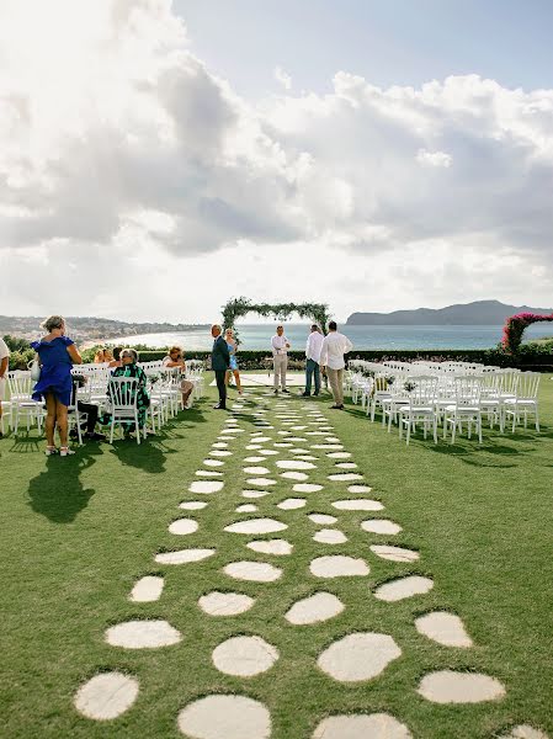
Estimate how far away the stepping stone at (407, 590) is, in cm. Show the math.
Edges: (374, 596), (432, 580)
Actual size ~ 34.7 cm
Size in the image = sqrt((432 - 374)**2 + (596 - 580)**2) = 60 px
Focal length ~ 560 px
Depth = focal length * actual size / size in the image = 560 * 34.7 / 60 = 323.9 cm
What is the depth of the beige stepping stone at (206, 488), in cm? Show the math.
Edges: (189, 487), (222, 487)
Actual size ~ 32.5 cm
Size in the image = 222 - 189 = 33 px
Depth = focal length * actual size / size in the image = 560 * 32.5 / 33 = 551.5 cm
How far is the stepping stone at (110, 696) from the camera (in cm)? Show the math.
Edges: (74, 696), (137, 696)
Actual size ~ 25.6 cm
Size in the image = 137 - 74 = 63 px
Depth = focal length * actual size / size in the image = 560 * 25.6 / 63 = 227.6 cm
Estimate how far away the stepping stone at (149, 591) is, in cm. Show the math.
Edges: (131, 589), (163, 589)
Actual size ~ 18.2 cm
Size in the image = 163 - 131 = 32 px
Depth = focal length * actual size / size in the image = 560 * 18.2 / 32 = 318.5 cm
